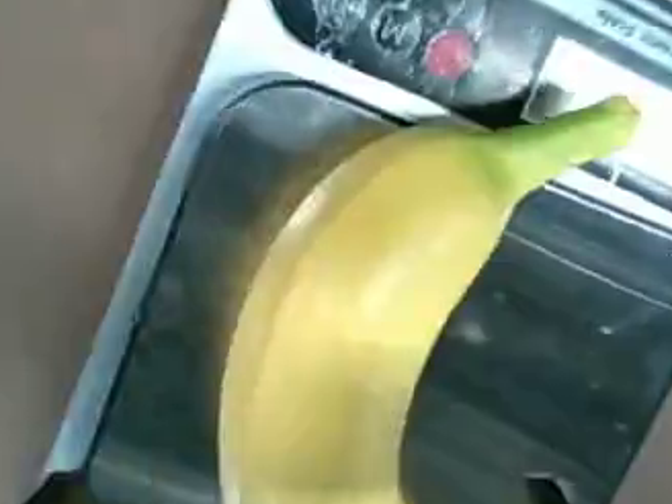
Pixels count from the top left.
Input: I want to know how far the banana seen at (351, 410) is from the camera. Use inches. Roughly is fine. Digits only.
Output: 7
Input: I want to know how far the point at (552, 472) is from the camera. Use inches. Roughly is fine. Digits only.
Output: 9
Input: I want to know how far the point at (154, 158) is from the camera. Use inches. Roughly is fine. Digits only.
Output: 8
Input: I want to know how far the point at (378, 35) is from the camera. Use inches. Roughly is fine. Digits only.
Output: 8
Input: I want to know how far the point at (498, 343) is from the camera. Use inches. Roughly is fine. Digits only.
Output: 8
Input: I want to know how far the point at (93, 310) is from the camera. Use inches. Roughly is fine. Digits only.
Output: 9
